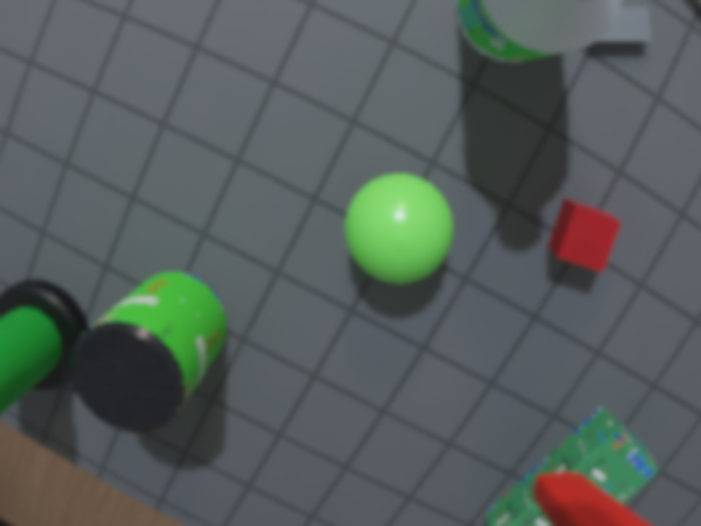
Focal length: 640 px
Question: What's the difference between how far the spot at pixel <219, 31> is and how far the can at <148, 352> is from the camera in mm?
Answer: about 56 millimetres

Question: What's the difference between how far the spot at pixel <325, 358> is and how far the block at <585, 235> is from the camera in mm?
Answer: about 66 millimetres

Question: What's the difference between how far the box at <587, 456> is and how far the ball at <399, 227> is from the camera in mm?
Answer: about 63 millimetres

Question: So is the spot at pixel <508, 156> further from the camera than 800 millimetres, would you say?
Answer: no

